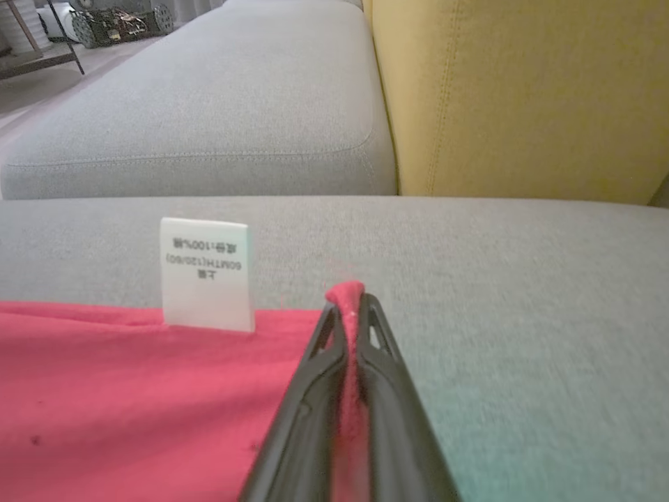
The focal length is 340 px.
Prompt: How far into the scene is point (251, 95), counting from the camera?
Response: About 50.7 cm.

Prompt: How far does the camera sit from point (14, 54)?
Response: About 252.7 cm.

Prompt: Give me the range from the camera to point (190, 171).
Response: About 44.5 cm.

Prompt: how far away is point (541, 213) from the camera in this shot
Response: About 27.1 cm.

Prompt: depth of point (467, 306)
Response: About 18.4 cm.

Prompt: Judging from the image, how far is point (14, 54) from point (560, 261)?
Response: About 364.2 cm.

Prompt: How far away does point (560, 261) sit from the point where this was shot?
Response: About 21.3 cm.

